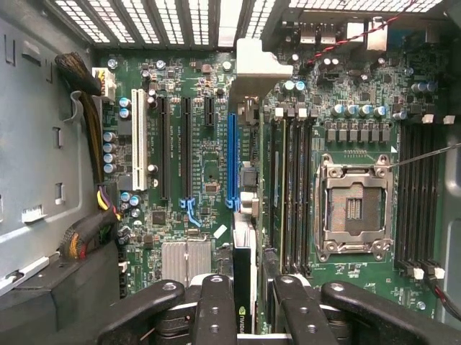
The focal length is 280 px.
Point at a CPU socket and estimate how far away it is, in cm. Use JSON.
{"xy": [353, 193], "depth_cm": 26.5}
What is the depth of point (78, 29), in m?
0.209
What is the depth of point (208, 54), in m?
0.251
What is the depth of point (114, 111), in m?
0.249
